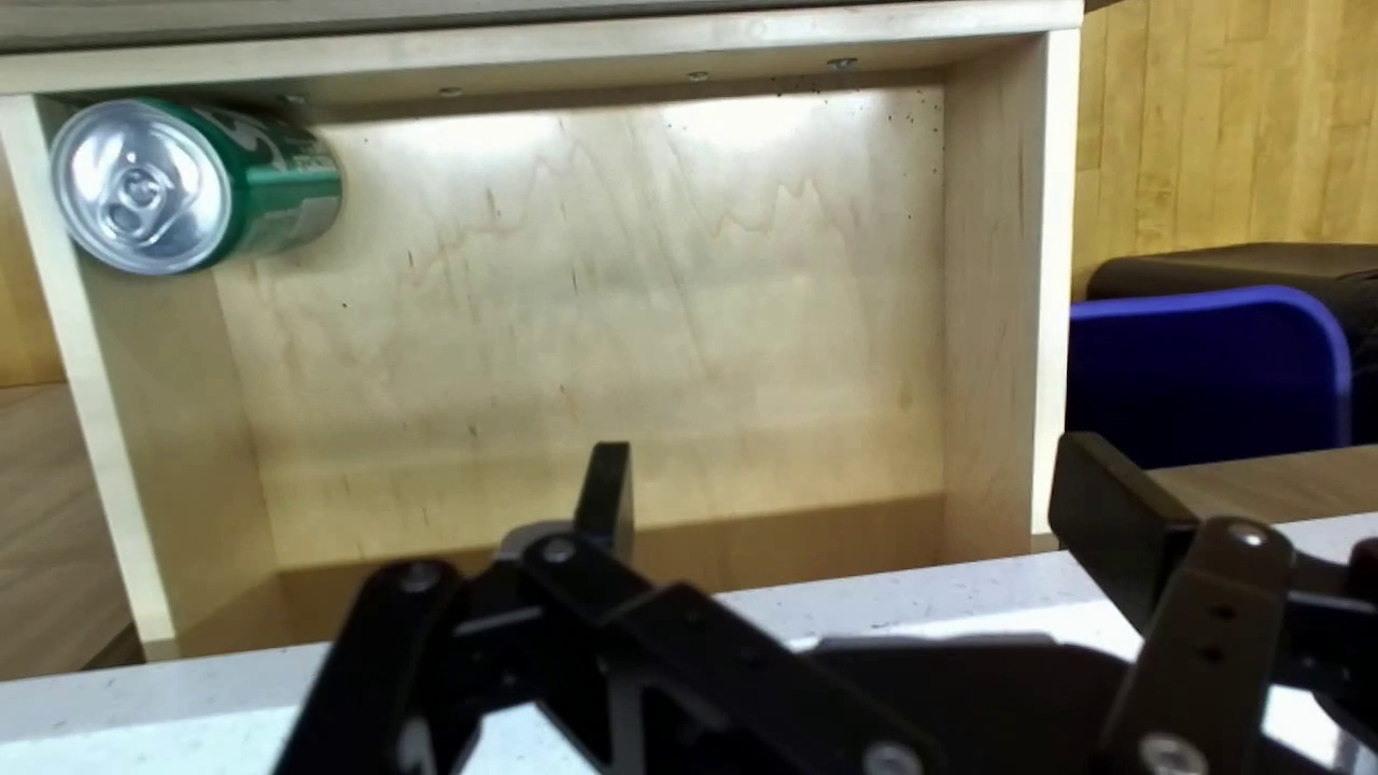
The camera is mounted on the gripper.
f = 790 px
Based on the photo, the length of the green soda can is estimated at 0.106m.
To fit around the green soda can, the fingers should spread 0.052m.
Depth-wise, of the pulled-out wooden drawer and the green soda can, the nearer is the green soda can.
